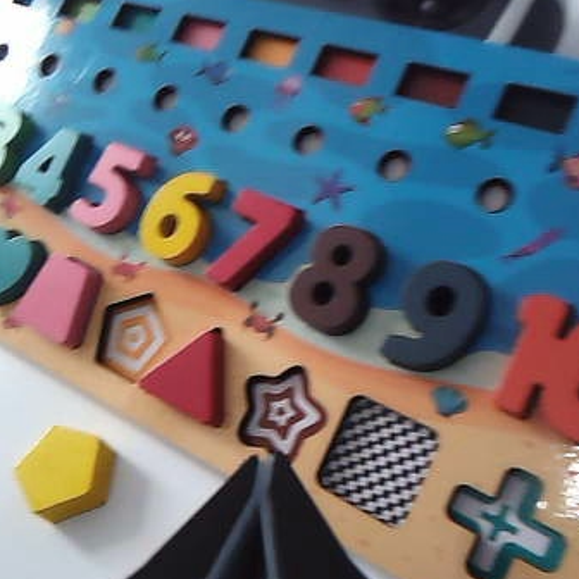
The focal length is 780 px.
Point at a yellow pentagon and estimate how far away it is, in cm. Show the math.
Position in the image: (66, 471)
Edges: (36, 446), (101, 506)
Apparent size = √((101 - 36)² + (506 - 446)²) = 88 px
True size ≈ 3.5 cm
Distance from the camera = focal length × true size / apparent size = 780 × 3.5 / 88 = 31.0 cm
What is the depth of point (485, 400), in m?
0.243
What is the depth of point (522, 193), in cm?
25.6
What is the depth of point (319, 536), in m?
0.106
